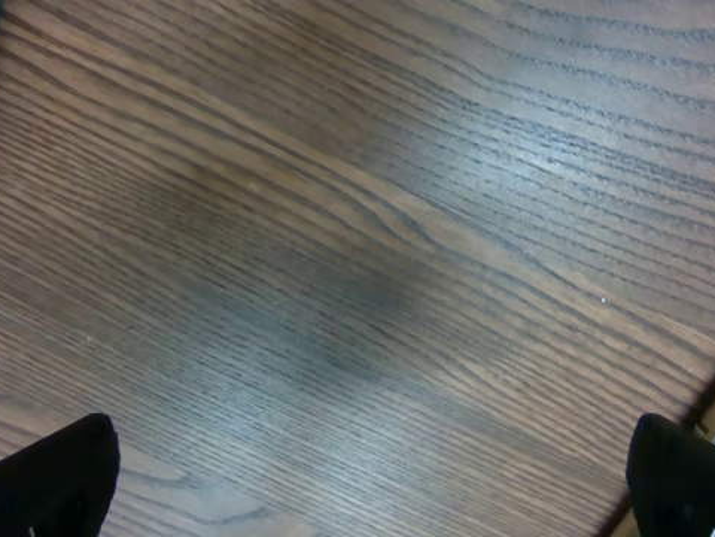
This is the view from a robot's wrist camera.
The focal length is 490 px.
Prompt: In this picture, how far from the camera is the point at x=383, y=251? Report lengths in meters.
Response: approximately 0.199 meters

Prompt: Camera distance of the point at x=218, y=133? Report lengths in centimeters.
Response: approximately 19.1 centimeters

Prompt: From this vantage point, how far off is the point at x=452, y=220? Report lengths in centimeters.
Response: approximately 19.5 centimeters

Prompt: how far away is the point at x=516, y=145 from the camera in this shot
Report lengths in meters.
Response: approximately 0.187 meters

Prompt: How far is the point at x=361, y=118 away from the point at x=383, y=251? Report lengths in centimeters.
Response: approximately 5.3 centimeters

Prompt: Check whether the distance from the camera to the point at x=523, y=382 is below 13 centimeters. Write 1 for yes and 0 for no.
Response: 0

